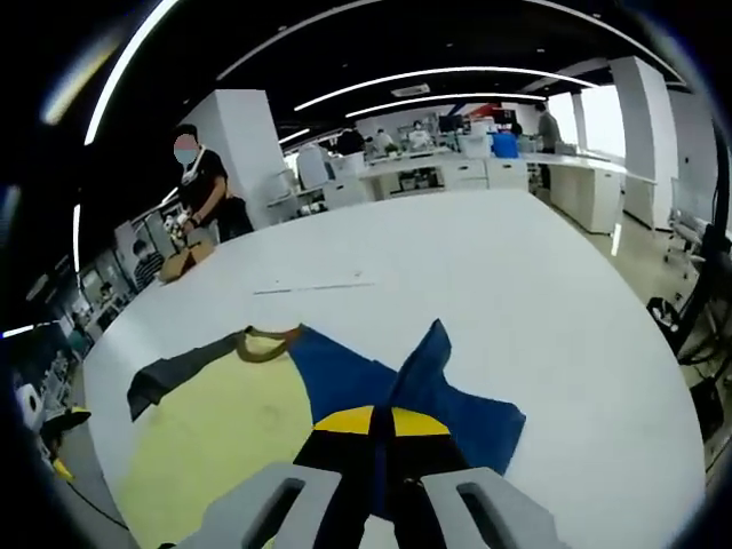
1. What is the distance between the camera and the broad white tabletop at (x=515, y=263)?
[1] 518 mm [2] 351 mm
2
2. What is the distance between the camera and point (x=504, y=351)?
[1] 230 mm [2] 362 mm
1
3. What is the distance between the camera and point (x=188, y=337)?
[1] 98 mm [2] 421 mm [3] 48 mm [4] 203 mm
2
4. What is the distance between the camera and point (x=470, y=145)?
[1] 447 mm [2] 893 mm [3] 224 mm [4] 1783 mm
4
5. What is the distance between the camera and point (x=564, y=352)?
[1] 93 mm [2] 199 mm
2
6. What is the distance between the camera and point (x=288, y=124)?
[1] 13568 mm [2] 4087 mm [3] 7446 mm
2
7. Need the farther of point (x=190, y=341) and point (x=350, y=159) from the camera.
[1] point (x=190, y=341) [2] point (x=350, y=159)
2
8. Can you measure the broad white tabletop at (x=515, y=263) to point (x=190, y=341)?
[1] 347 mm [2] 185 mm [3] 651 mm
3
